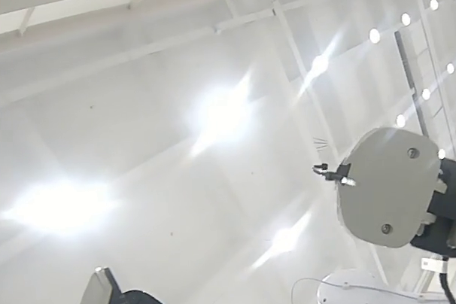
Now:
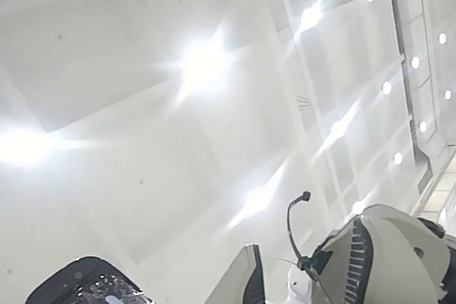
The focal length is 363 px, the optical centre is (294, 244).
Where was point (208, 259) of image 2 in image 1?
[240, 302]
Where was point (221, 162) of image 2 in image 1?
[246, 206]
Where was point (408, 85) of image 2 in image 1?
[421, 116]
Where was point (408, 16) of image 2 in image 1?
[414, 52]
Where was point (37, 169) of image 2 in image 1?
[75, 228]
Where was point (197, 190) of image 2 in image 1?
[225, 235]
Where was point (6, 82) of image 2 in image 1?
[45, 151]
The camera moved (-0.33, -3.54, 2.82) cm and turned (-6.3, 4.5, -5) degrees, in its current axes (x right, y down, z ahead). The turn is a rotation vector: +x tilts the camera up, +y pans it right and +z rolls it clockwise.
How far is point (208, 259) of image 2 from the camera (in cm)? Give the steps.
Match in image 1: (240, 302)
Lens distortion: small
Corrected for the turn = (240, 302) rotated by (6.3, -4.5, 5) degrees = (208, 256)
Shift in y = 256 - 259 = -3 px, too small to triangulate
Depth by eye ≈ 406.6 cm
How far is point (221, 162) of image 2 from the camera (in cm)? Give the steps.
Match in image 1: (246, 206)
Lens distortion: small
Corrected for the turn = (246, 206) rotated by (6.3, -4.5, 5) degrees = (221, 159)
Shift in y = 159 - 162 = -3 px, too small to triangulate
Depth by eye ≈ 394.9 cm
